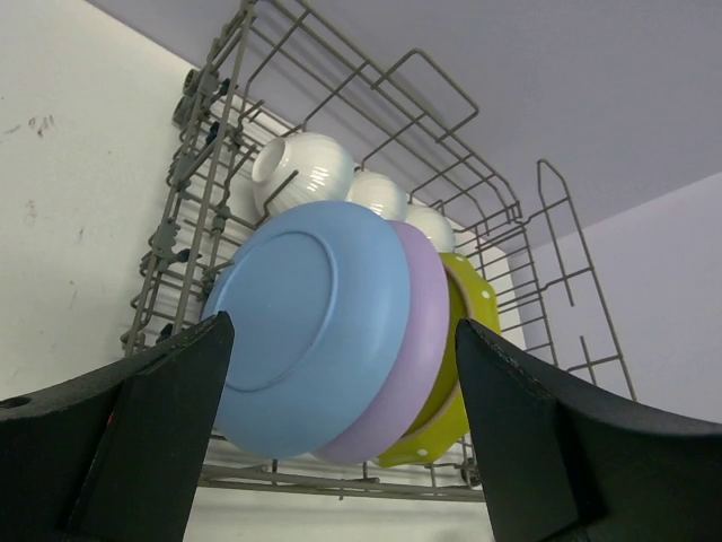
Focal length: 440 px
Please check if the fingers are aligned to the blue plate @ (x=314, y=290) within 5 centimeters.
No.

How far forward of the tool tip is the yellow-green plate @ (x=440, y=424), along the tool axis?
3.7 centimeters.

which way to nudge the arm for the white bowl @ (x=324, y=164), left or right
Left.

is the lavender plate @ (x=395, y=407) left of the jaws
No.

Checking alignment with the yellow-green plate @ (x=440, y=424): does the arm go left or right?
Right.

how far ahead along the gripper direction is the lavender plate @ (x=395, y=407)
2.8 centimeters.

